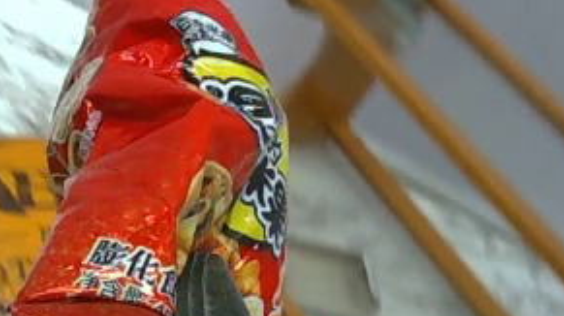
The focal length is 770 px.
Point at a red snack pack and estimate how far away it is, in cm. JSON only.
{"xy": [169, 134], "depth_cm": 13.7}
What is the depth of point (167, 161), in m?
0.131
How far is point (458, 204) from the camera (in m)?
0.657
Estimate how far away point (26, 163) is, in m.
0.432
